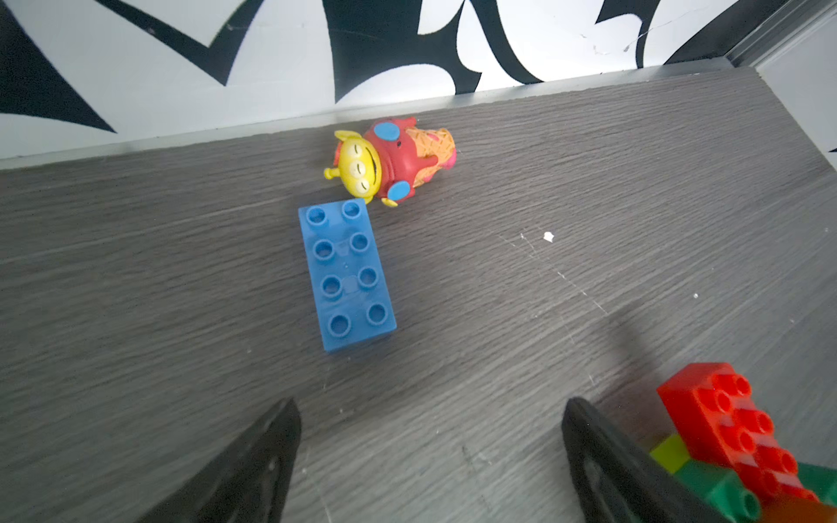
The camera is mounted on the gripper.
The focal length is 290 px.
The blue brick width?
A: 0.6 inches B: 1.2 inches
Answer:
B: 1.2 inches
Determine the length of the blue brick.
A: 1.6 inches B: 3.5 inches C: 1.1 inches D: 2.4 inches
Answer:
D: 2.4 inches
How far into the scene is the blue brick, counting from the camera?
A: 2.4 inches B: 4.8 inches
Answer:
B: 4.8 inches
